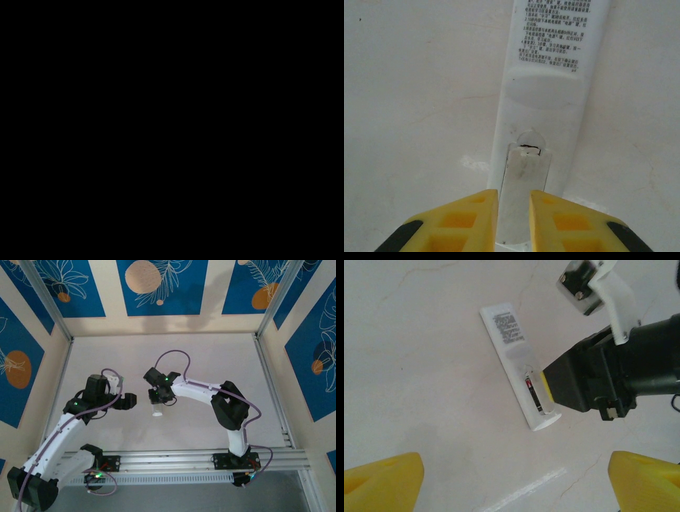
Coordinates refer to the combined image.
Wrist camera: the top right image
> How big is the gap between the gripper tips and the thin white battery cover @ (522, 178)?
approx. 0.027 m
